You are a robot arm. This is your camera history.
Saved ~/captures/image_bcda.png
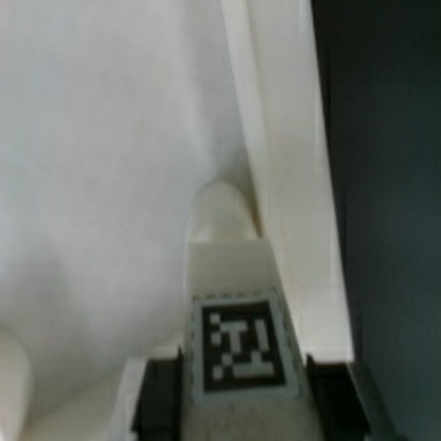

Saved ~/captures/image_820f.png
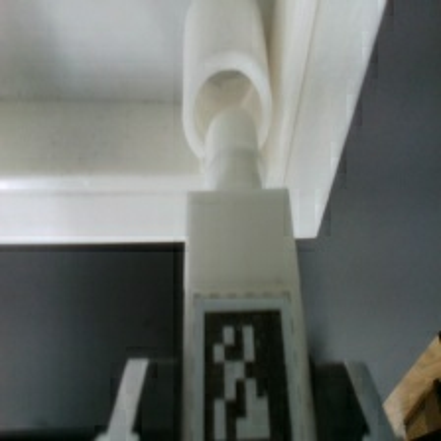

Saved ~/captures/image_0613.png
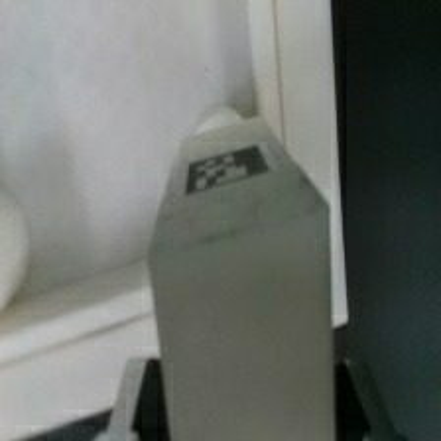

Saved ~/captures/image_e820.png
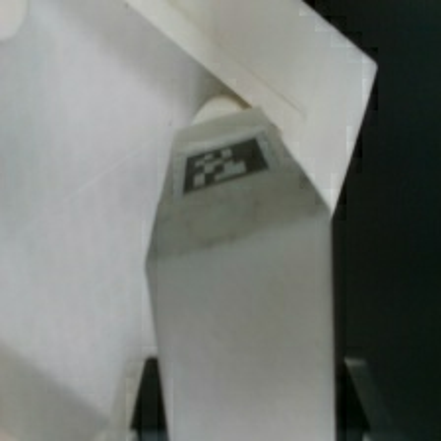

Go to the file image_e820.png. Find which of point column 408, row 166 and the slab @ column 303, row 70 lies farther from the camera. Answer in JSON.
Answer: {"result": "point column 408, row 166"}
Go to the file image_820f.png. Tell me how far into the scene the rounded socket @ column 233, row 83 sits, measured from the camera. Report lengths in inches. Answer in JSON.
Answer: {"result_in": 5.1}
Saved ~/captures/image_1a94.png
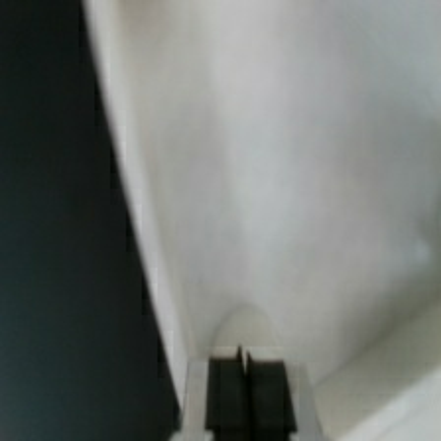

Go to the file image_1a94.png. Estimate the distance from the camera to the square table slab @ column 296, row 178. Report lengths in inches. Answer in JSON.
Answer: {"result_in": 5.4}
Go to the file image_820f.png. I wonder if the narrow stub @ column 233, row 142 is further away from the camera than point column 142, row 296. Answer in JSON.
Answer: {"result": false}
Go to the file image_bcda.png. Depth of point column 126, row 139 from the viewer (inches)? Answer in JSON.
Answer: {"result_in": 5.3}
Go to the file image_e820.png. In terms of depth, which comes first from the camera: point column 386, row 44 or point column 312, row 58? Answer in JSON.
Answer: {"result": "point column 312, row 58"}
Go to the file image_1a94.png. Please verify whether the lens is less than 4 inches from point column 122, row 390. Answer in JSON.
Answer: {"result": false}
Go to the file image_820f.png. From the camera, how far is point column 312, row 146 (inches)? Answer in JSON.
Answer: {"result_in": 4.8}
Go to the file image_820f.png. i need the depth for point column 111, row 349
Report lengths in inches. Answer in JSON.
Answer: {"result_in": 10.6}
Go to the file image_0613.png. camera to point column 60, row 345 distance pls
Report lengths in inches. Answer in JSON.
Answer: {"result_in": 5.5}
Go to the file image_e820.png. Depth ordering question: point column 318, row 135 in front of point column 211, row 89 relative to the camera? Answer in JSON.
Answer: {"result": true}
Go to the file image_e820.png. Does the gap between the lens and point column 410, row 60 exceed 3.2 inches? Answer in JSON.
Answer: {"result": true}
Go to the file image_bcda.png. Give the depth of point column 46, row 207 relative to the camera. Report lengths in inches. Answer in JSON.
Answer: {"result_in": 5.4}
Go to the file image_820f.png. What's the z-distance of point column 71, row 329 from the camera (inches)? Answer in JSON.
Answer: {"result_in": 9.8}
